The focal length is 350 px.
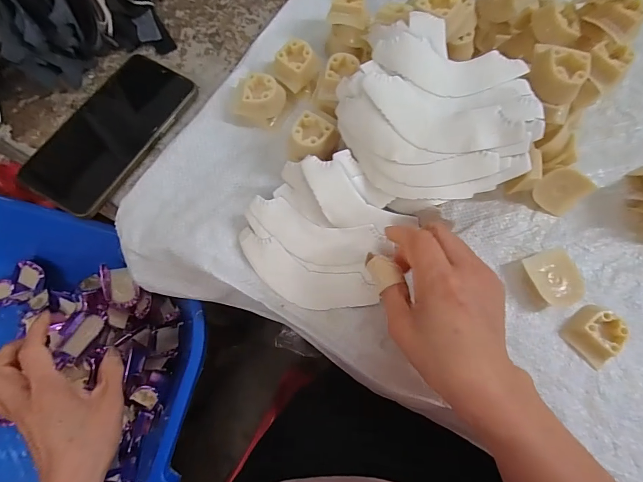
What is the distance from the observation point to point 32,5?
0.992 ft

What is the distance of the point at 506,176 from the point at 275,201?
174mm

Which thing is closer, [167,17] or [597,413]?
[597,413]

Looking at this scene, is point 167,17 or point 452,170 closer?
point 452,170

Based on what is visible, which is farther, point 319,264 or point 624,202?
point 624,202

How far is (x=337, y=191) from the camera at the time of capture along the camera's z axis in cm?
27.0

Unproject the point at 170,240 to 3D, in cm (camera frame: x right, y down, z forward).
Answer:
(-12.7, -0.1, 29.7)

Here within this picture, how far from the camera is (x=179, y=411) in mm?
350

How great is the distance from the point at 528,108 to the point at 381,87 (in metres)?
0.104

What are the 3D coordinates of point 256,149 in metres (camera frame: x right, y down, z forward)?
(-0.061, -0.087, 0.334)

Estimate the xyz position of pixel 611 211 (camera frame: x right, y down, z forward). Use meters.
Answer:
(0.269, -0.027, 0.328)

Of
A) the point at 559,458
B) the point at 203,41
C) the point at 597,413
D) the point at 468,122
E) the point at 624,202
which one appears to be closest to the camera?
the point at 559,458

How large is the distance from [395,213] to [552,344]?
17.3 centimetres

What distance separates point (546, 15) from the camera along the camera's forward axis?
0.971ft

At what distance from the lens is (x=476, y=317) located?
20.4 centimetres

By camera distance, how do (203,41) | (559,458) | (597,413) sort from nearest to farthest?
(559,458) → (597,413) → (203,41)

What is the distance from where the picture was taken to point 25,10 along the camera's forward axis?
0.980 ft

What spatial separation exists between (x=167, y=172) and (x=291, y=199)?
0.403 feet

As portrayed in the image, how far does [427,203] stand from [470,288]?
3.11 inches

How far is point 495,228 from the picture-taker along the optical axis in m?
0.317

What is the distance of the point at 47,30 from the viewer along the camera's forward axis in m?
0.301

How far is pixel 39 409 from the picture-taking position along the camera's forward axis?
26.1 centimetres

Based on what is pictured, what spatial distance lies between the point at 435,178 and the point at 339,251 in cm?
9.2
